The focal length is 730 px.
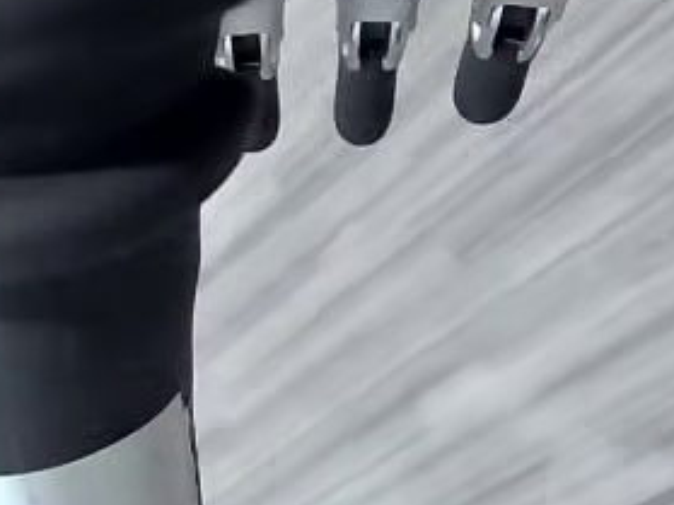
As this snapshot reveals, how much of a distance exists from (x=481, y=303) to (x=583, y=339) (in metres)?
0.09

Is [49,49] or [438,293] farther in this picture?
[438,293]

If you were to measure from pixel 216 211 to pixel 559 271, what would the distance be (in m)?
0.42

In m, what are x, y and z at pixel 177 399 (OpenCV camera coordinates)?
(-0.019, 0.017, 0.082)

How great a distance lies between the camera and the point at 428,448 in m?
0.70

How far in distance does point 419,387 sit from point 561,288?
6.29 inches

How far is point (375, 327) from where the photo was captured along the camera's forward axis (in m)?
0.74

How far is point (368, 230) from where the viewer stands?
76.2 cm

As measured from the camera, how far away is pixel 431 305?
71.6cm

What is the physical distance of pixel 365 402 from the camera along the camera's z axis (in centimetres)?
74.0

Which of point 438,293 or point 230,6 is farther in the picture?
point 438,293

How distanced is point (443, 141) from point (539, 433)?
287 mm

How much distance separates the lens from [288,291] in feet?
2.66

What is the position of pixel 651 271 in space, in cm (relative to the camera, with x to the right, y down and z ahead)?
(25.2, 1.7, 62.5)

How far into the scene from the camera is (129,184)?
0.198ft

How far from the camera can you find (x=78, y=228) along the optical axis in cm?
6.0

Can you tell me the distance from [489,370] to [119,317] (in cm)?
63.7

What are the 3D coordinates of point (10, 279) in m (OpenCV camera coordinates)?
(-0.028, 0.002, 0.060)

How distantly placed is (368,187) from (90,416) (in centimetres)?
70.3

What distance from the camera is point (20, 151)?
0.06m
